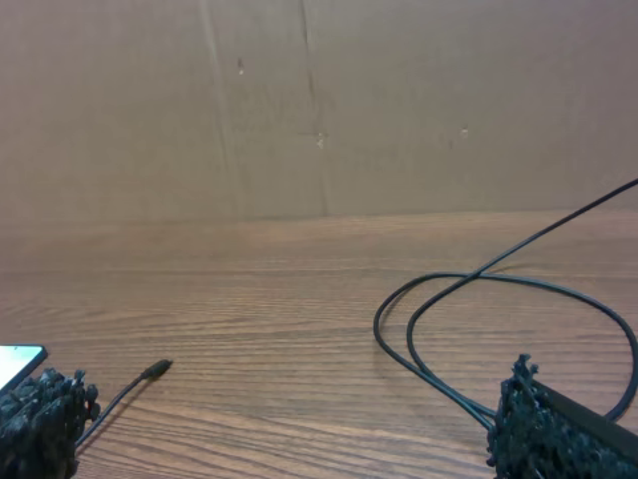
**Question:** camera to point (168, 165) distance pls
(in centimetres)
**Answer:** around 68.7 cm

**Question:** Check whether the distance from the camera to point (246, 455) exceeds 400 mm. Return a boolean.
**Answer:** false

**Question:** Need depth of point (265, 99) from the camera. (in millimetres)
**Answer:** around 606 mm

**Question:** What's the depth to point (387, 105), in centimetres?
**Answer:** around 57.4 cm

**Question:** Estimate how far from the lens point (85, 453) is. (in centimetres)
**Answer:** around 31.4 cm

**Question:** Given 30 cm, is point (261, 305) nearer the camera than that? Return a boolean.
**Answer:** false

